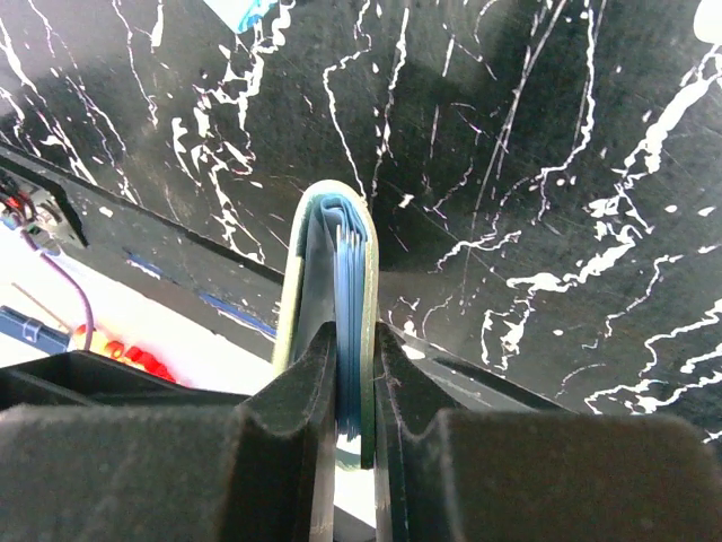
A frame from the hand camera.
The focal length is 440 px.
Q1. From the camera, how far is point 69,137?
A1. Approximately 26.0 cm.

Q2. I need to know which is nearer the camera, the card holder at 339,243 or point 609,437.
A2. Point 609,437.

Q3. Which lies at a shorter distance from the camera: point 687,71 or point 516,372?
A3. Point 687,71.

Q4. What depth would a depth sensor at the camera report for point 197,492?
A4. Approximately 3.1 cm.

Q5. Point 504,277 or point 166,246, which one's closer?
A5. Point 504,277.

